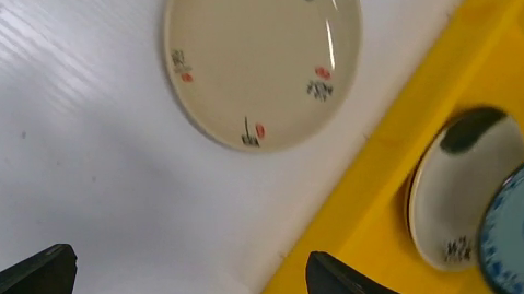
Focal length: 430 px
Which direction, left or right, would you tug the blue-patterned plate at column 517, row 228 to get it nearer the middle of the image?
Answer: left
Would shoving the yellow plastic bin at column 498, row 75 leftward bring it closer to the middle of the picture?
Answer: yes
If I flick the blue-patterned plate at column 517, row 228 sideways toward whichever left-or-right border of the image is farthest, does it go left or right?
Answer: left
